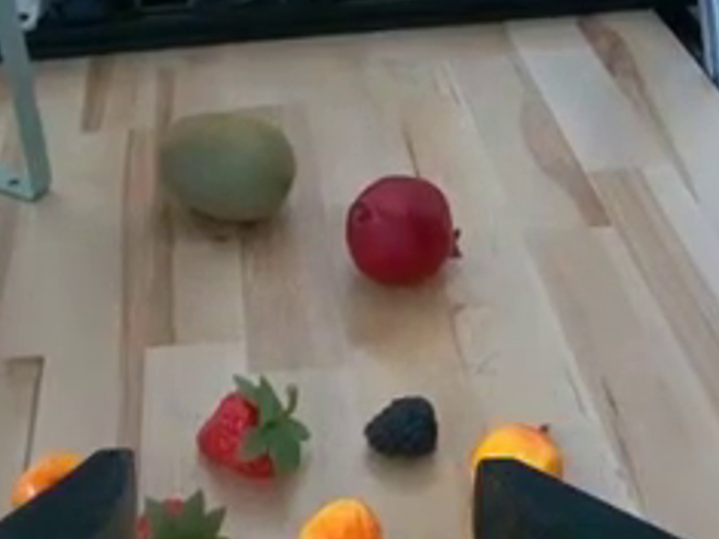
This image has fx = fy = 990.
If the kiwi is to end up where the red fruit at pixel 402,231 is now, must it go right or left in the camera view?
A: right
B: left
A: right
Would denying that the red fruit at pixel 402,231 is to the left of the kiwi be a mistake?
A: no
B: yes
A: no
